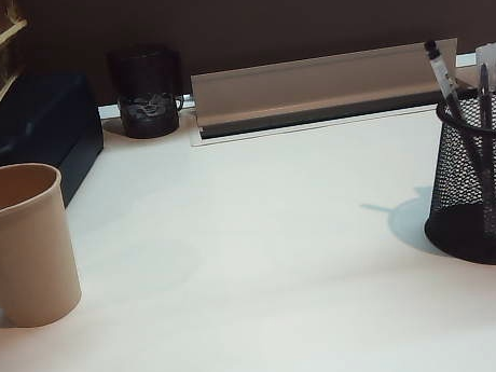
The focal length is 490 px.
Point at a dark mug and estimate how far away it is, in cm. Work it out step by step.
Location: (143, 70)
Edges: (140, 45), (160, 134)
Span in the image = sqrt((160 - 140)^2 + (134 - 45)^2) = 91 px
Real span ≈ 11.1 cm
Distance = focal length * real span / span in the image = 490 * 11.1 / 91 = 59.8 cm
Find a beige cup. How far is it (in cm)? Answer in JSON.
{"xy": [4, 216], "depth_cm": 28.4}
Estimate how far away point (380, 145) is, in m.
0.535
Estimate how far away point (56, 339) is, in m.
0.325
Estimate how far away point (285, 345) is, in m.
0.299
